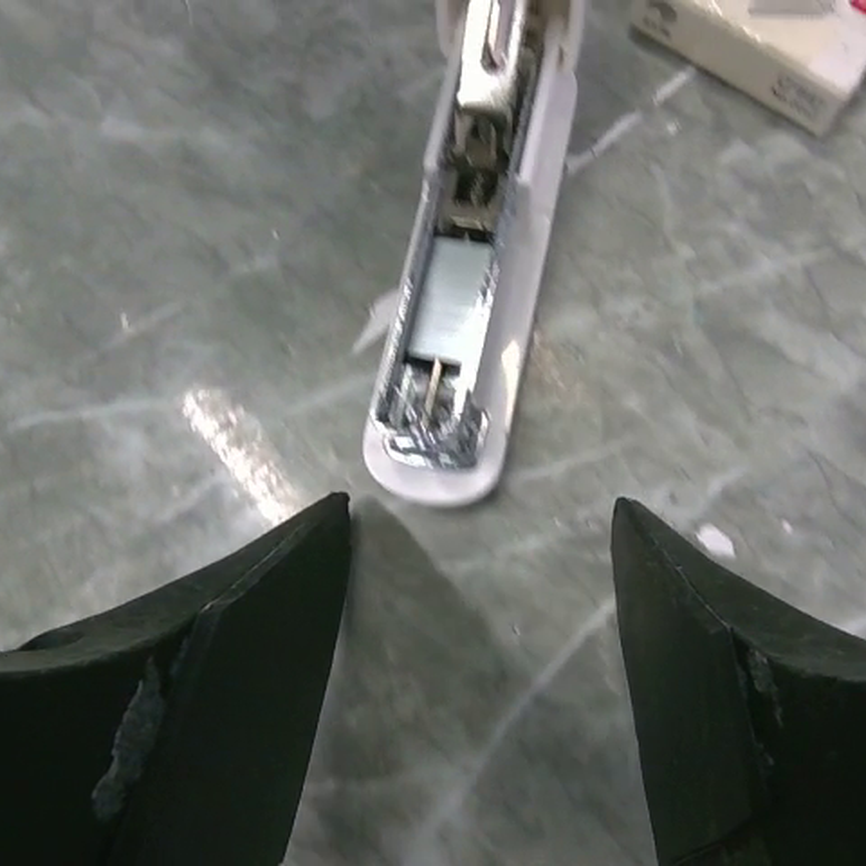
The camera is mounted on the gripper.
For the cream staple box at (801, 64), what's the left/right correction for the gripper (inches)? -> 2.7 in right
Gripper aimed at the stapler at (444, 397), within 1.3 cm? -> no
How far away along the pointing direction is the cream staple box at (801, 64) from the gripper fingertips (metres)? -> 0.077 m
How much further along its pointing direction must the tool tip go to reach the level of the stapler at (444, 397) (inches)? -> 0.4 in
